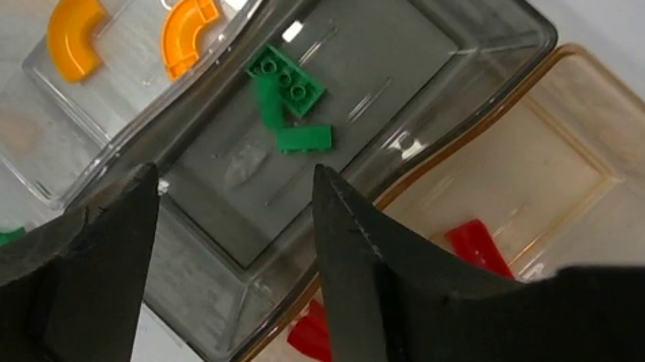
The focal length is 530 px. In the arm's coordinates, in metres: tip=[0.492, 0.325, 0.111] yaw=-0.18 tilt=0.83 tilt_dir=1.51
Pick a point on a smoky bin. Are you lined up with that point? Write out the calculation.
Smoky bin: pixel (405, 48)
Where the gripper would land, going straight down: (270, 143)
Offset right in the picture ≈ 0.058 m
Offset up in the picture ≈ 0.042 m
Picture right, in the arm's axes = (cos(yaw), sin(yaw)) = (cos(-0.18), sin(-0.18)) = (0.984, -0.179)
Picture up, in the arm's axes = (-sin(yaw), cos(yaw)) = (0.179, 0.984)
Move = offset right × picture right + offset up × picture up = 0.058 × (0.984, -0.179) + 0.042 × (0.179, 0.984) = (0.065, 0.031) m
Target = tip + move = (0.492, 0.325) + (0.065, 0.031) = (0.557, 0.356) m
Length of the move = √(0.065² + 0.031²) = 0.072 m
Lined up (within 0.02 m)? 0.072 ≥ 0.02, so no
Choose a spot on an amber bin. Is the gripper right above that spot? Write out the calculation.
Amber bin: pixel (547, 143)
Where the gripper would land, going straight down: (270, 143)
Offset right in the picture ≈ 0.119 m
Offset up in the picture ≈ 0.001 m
Picture right, in the arm's axes = (cos(yaw), sin(yaw)) = (cos(-0.18), sin(-0.18)) = (0.984, -0.179)
Picture up, in the arm's axes = (-sin(yaw), cos(yaw)) = (0.179, 0.984)
Move = offset right × picture right + offset up × picture up = 0.119 × (0.984, -0.179) + 0.001 × (0.179, 0.984) = (0.117, -0.020) m
Target = tip + move = (0.492, 0.325) + (0.117, -0.020) = (0.609, 0.305) m
Length of the move = √(0.117² + (-0.020)²) = 0.119 m
Lined up (within 0.02 m)? 0.119 ≥ 0.02, so no
